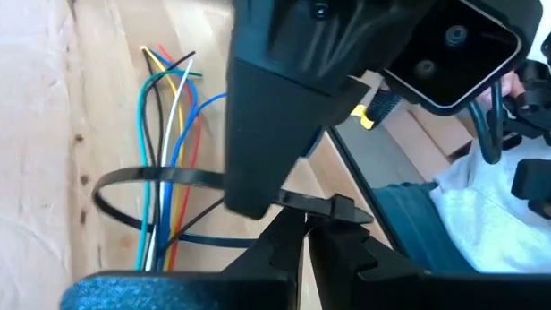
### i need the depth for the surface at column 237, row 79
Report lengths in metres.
About 0.076 metres.

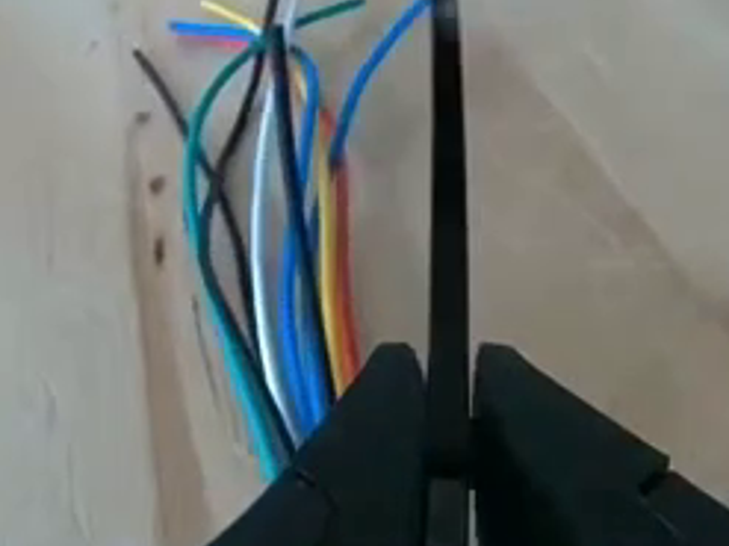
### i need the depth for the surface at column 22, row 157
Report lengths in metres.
About 0.232 metres.

